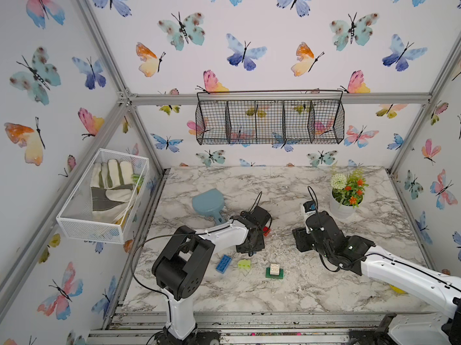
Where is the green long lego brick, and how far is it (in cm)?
(280, 276), 88.1 cm
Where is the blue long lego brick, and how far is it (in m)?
(223, 264), 0.907 m
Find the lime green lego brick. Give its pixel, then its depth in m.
(243, 263), 0.900 m
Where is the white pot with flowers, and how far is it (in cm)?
(347, 194), 96.2 cm
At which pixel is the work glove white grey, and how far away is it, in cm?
(112, 182), 78.5 cm
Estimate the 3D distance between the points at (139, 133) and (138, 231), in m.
0.43
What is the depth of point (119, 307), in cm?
85.1
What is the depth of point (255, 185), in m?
1.18
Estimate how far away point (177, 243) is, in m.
0.52
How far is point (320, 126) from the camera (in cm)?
102.8
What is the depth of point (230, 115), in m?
0.99
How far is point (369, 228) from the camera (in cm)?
102.6
